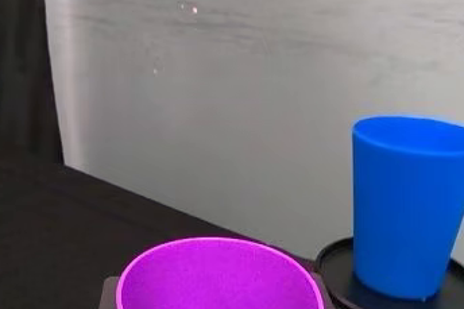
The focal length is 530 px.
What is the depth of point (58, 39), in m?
1.078
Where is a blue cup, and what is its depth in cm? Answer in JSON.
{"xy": [416, 166], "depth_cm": 23.7}
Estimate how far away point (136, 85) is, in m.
0.986
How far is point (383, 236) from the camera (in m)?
0.258
